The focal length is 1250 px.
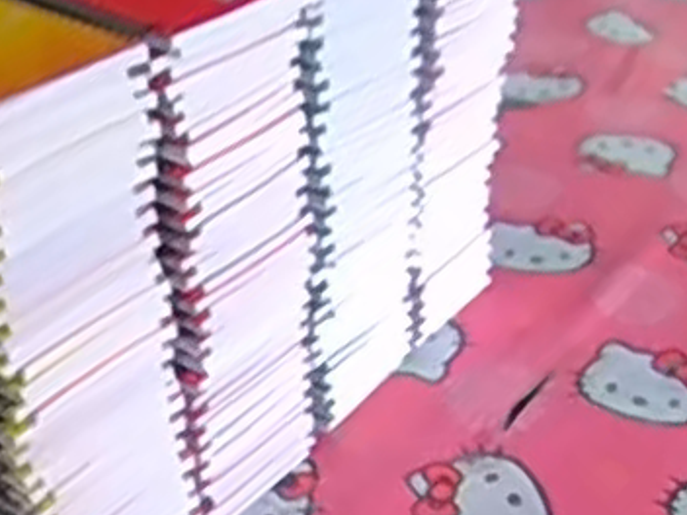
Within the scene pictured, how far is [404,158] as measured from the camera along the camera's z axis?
0.699 metres

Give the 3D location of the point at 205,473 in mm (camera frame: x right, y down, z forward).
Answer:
(-69, 109, 636)

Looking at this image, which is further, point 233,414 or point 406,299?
point 406,299

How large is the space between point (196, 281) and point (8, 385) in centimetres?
10.6

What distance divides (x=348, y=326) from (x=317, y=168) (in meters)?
0.117

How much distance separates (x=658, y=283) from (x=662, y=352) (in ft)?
0.276

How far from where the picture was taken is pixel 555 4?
1352 mm

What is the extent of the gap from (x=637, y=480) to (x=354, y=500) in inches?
6.18

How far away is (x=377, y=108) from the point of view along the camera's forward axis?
2.159 ft

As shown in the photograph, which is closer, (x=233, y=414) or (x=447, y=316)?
(x=233, y=414)

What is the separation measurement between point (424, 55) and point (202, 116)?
17.9cm

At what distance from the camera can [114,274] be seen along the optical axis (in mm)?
529

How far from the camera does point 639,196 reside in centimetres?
100.4

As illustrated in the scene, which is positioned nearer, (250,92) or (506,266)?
(250,92)

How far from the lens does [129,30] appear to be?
1.648 feet

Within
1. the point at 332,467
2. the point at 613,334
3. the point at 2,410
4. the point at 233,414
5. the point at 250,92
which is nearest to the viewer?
the point at 2,410

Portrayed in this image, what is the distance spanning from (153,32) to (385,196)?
0.746 feet

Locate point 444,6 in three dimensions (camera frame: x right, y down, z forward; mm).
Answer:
(54, -135, 669)

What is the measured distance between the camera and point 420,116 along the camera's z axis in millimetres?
695

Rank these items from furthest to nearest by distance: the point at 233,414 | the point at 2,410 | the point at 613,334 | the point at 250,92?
the point at 613,334
the point at 233,414
the point at 250,92
the point at 2,410

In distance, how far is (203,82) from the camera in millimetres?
528

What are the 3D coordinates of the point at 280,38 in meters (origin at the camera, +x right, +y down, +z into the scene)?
(-0.029, -0.099, 0.568)

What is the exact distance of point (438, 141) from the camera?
28.52 inches
